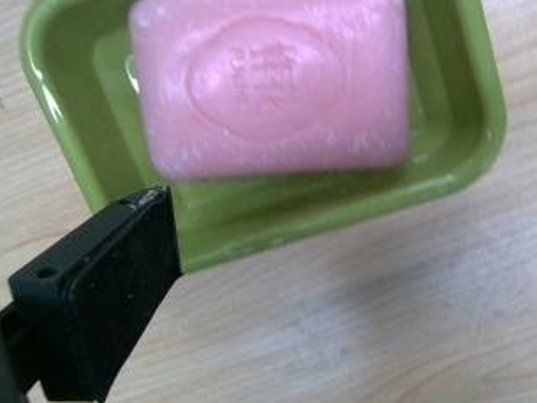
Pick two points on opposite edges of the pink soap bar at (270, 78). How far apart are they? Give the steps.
Physical size ≈ 7.5 cm
Endpoints: (139, 87), (407, 69)
Apparent size = sqrt((407 - 139)^2 + (87 - 69)^2) = 269 px
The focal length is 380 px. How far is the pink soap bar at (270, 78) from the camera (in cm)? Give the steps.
Depth = focal length * physical size / apparent size = 380 * 7.5 / 269 = 10.6 cm
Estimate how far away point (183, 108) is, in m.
0.10
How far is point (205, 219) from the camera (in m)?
0.14
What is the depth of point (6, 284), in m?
0.17
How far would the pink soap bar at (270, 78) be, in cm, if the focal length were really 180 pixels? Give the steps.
Depth = focal length * physical size / apparent size = 180 * 7.5 / 269 = 5.0 cm
